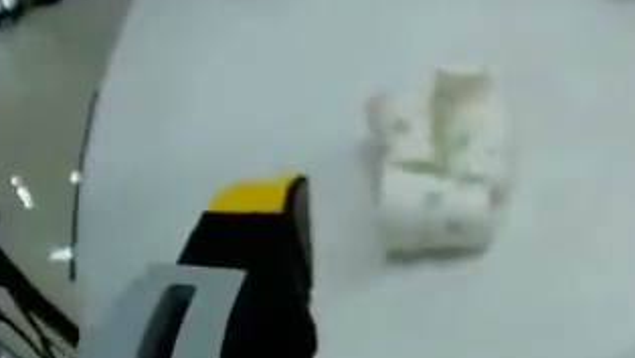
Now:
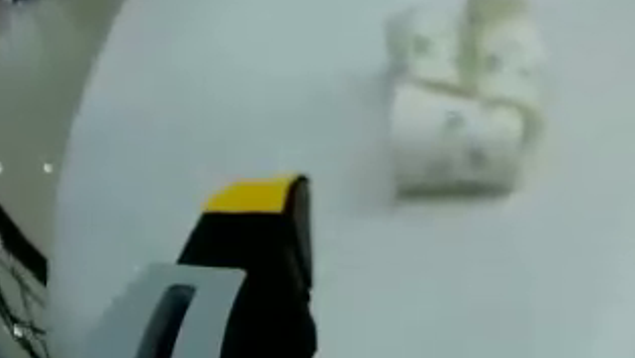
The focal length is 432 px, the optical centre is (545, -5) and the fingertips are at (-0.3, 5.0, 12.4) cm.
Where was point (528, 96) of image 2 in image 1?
[496, 170]
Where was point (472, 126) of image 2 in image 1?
[448, 201]
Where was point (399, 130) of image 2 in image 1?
[385, 207]
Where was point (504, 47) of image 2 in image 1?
[472, 125]
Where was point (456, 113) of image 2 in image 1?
[433, 192]
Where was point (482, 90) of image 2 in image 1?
[455, 167]
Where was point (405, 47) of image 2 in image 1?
[385, 129]
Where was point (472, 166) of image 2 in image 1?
[450, 234]
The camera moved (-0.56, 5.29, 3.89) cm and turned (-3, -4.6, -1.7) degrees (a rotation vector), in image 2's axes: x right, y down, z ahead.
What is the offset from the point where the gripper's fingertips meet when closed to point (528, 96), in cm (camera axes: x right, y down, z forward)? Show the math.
In image 1: (496, 170)
Lens distortion: too large to triangulate
Depth by eye ≈ 30.9 cm
Right of the camera ≈ -1.2 cm
Down from the camera ≈ 7.4 cm
From the fingertips = (right, down, depth) − fingertips = (-1.2, 7.4, 30.9) − (-0.3, 5.0, 12.4) = (-0.9, 2.4, 18.5) cm
Would the fingertips close on that exact spot? no
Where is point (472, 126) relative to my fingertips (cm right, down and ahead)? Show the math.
In image 1: (448, 201)
Lens distortion: too large to triangulate
Depth by eye ≈ 26.2 cm
Right of the camera ≈ -4.6 cm
Down from the camera ≈ 8.3 cm
From the fingertips = (right, down, depth) − fingertips = (-4.6, 8.3, 26.2) − (-0.3, 5.0, 12.4) = (-4.3, 3.3, 13.8) cm
Would the fingertips close on that exact spot? no
